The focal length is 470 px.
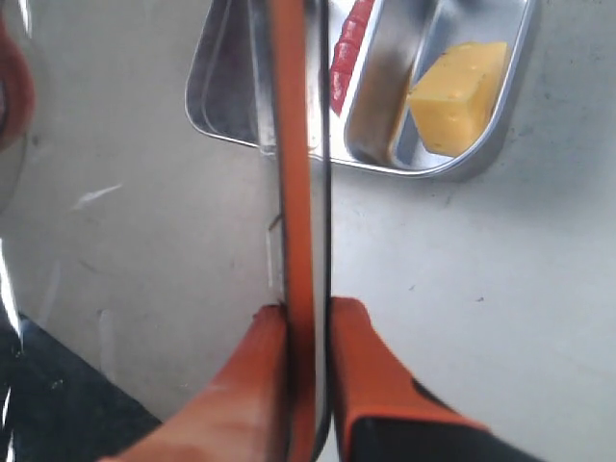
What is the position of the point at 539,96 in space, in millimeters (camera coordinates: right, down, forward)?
(130, -64, 267)

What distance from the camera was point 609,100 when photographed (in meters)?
0.248

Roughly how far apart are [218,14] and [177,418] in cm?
33.1

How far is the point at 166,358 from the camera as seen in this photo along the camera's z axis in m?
0.395

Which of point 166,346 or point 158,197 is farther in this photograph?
point 158,197

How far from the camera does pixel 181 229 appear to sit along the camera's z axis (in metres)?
0.413

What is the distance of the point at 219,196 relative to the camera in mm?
394

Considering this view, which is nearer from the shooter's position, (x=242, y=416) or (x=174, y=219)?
(x=242, y=416)

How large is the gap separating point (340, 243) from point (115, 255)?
0.248m

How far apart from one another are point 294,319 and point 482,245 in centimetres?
19.8

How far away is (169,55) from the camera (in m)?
0.473

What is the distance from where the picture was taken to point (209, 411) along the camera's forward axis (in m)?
0.073

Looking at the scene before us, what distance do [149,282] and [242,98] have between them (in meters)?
0.183

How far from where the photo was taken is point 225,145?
1.313 feet

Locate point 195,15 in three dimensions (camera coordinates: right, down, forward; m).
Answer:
(-0.107, -0.188, 0.461)

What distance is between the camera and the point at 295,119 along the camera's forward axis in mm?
90

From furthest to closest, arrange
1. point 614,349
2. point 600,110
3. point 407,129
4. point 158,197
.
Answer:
point 158,197
point 407,129
point 600,110
point 614,349

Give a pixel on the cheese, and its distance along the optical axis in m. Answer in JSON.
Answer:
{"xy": [458, 97], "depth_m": 0.246}
